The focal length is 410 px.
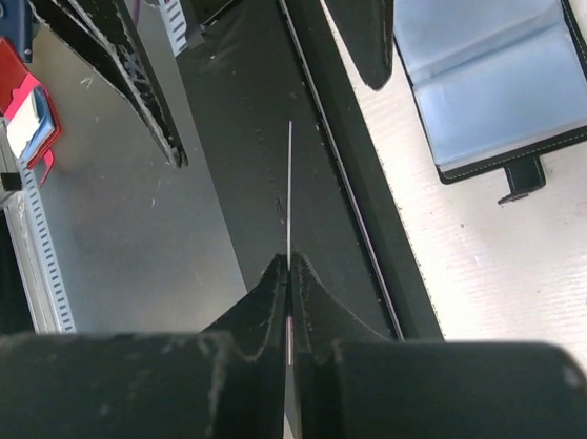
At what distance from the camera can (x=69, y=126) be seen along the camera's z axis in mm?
535

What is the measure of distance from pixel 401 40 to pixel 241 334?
273mm

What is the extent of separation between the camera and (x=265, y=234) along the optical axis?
37.7cm

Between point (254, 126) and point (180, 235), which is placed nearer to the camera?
point (254, 126)

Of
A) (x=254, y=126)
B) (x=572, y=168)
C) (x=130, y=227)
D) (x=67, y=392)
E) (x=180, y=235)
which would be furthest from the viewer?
(x=130, y=227)

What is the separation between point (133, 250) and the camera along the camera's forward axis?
0.487m

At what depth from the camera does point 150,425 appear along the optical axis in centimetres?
3.0

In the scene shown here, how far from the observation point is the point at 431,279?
30.8 centimetres

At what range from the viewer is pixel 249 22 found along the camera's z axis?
0.365 m

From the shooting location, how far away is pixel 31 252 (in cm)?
62.3

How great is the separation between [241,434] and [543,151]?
0.273m

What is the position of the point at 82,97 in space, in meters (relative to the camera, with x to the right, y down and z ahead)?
(-0.267, -0.155, 0.513)

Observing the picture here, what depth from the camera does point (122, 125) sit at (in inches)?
18.75

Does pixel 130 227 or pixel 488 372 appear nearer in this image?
pixel 488 372

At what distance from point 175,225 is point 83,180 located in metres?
0.178

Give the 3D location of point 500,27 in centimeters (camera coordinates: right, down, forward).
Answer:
(13.1, -12.2, 25.6)

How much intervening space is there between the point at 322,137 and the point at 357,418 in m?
0.323

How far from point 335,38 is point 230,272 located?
9.22 inches

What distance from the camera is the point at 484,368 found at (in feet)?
0.106

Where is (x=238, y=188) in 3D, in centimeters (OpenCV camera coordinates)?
(-5.2, -3.0, 39.0)

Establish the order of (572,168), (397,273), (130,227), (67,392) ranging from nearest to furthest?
1. (67,392)
2. (572,168)
3. (397,273)
4. (130,227)

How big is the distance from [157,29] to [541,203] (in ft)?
1.306

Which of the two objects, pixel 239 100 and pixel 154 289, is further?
pixel 154 289
